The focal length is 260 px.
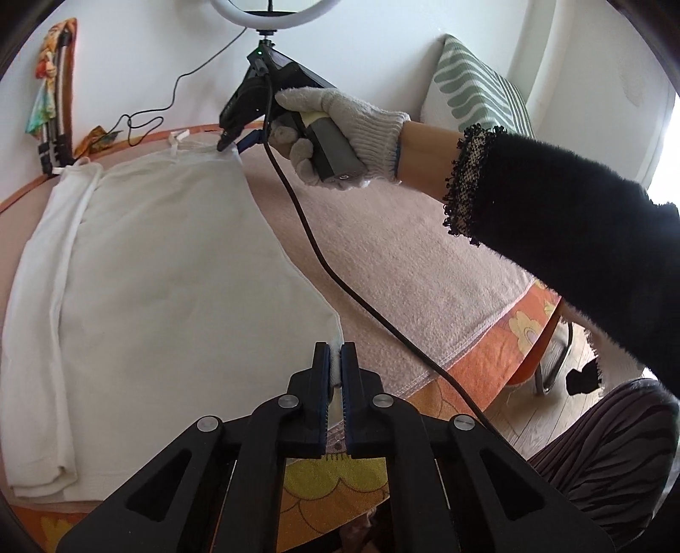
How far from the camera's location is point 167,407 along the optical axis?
111 millimetres

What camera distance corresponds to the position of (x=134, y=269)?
0.163 metres

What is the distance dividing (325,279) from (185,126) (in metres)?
0.519

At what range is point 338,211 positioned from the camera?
0.890ft

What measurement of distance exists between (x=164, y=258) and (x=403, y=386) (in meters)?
0.200

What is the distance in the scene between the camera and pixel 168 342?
0.447 feet

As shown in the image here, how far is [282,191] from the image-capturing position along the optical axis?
276 mm

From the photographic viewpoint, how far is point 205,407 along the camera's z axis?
0.118 metres

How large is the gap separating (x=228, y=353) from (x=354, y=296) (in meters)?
0.099

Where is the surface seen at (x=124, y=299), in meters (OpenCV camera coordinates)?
(-0.154, 0.013, 0.144)

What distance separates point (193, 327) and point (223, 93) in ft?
1.778

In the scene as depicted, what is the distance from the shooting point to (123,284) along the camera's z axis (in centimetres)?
15.1

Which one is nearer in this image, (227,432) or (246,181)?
(227,432)

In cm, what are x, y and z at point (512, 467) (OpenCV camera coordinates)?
(4.6, 4.8, 4.2)

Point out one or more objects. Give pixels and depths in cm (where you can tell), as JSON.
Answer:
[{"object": "cable", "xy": [340, 281]}, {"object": "orange flowered tablecloth", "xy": [502, 357], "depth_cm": 18.5}]

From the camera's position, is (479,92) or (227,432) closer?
(227,432)

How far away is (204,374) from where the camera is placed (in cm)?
13.0

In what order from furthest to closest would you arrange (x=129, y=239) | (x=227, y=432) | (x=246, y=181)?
(x=246, y=181), (x=129, y=239), (x=227, y=432)
